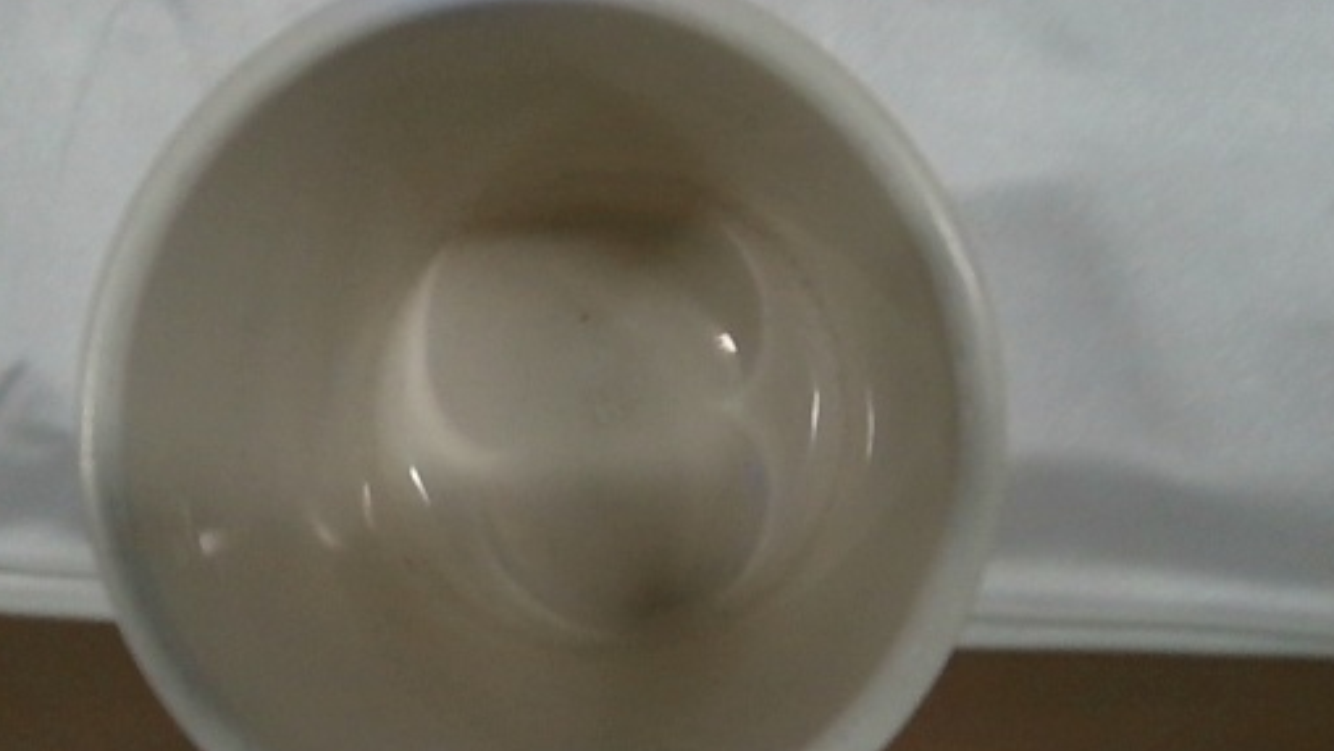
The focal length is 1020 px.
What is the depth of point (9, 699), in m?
0.271
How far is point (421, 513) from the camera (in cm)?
17.9
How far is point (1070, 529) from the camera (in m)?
0.236
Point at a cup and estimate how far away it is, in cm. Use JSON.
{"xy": [547, 405], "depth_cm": 18.2}
